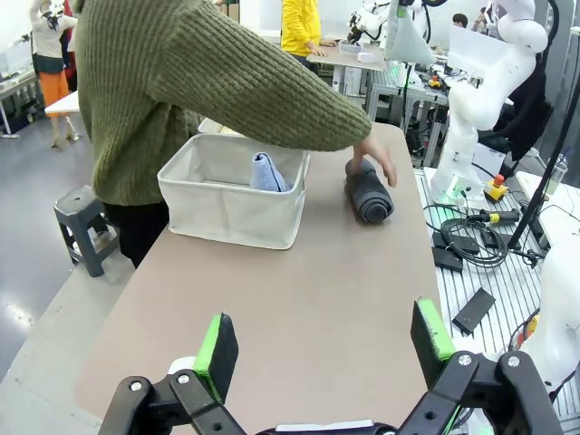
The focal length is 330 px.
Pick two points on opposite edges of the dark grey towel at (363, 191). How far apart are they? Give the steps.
Actual size ≈ 8.1 cm
Edges: (350, 199), (380, 183)
Size in pixels = √((380 − 350)² + (199 − 183)²) = 34 px
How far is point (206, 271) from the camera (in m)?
0.614
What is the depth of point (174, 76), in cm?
51.7
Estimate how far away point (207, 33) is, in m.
0.473
